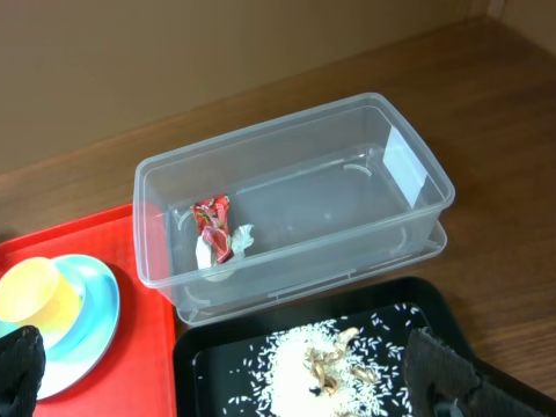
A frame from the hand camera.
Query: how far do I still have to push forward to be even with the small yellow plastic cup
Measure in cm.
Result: about 24.7 cm
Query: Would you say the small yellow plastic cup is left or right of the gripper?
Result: left
